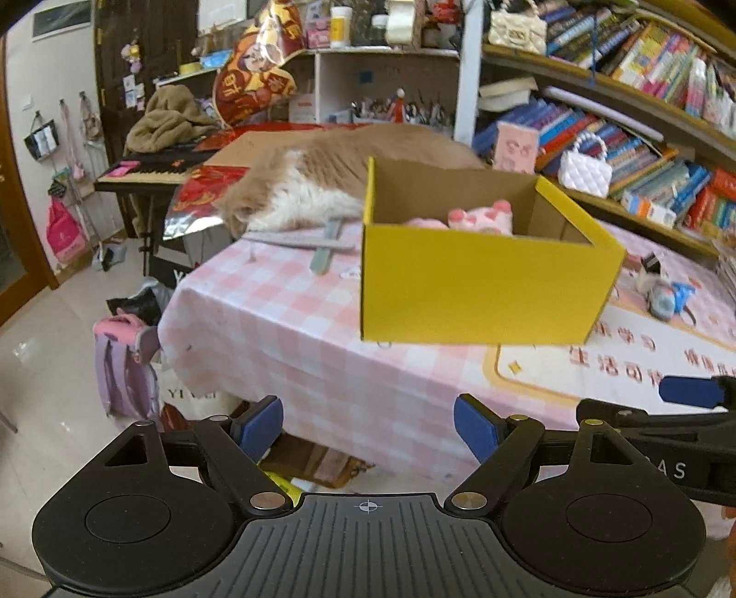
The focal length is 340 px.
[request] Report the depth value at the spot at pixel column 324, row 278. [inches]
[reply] The spot at pixel column 324, row 278 sits about 15.5 inches away.
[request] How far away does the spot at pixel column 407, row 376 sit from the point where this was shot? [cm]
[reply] It's about 29.3 centimetres away.
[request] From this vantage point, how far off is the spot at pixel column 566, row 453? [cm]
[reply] Its depth is about 8.2 centimetres.
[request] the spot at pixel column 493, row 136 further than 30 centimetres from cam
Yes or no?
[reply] yes
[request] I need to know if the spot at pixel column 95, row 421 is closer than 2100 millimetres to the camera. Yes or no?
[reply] yes
